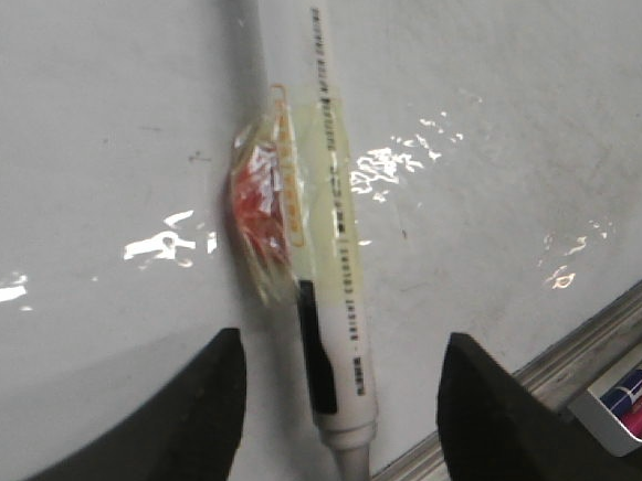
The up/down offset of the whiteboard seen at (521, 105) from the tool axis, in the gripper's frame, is 4.0 centimeters up.
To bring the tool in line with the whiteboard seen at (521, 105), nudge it right.
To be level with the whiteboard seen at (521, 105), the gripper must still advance 10.1 centimeters.
